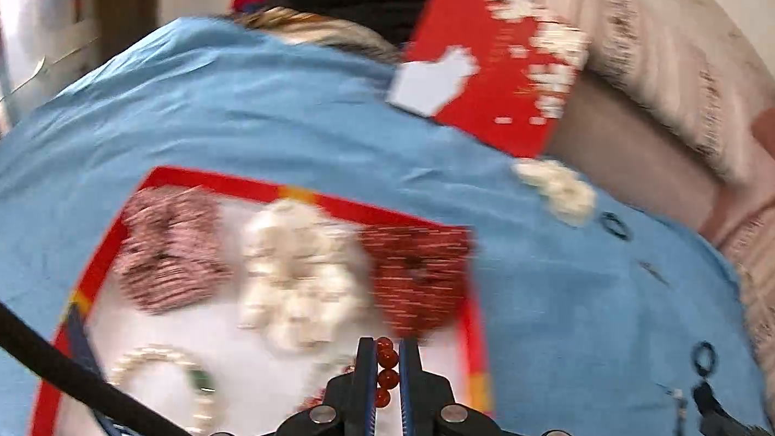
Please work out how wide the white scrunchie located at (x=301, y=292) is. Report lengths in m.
Approximately 0.064 m
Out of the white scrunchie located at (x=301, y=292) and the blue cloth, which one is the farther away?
The blue cloth
